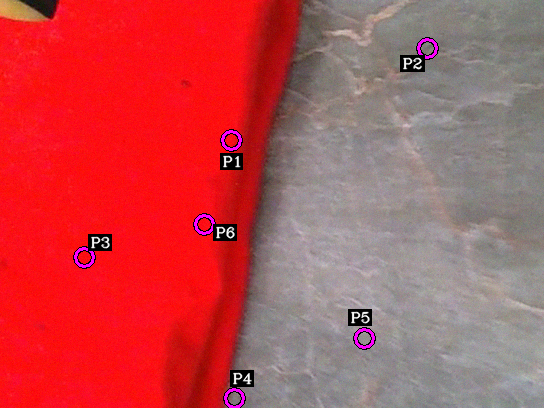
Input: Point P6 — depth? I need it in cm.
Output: 17.0 centimeters
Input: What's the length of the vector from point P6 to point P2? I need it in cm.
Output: 8.2 centimeters
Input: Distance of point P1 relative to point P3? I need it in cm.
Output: 6.1 centimeters
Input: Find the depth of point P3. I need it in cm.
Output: 18.6 centimeters
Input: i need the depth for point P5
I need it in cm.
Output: 16.2 centimeters
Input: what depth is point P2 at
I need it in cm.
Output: 15.8 centimeters
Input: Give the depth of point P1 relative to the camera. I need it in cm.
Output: 16.8 centimeters
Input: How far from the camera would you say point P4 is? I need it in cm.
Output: 17.7 centimeters
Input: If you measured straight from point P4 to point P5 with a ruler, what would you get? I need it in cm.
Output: 4.6 centimeters
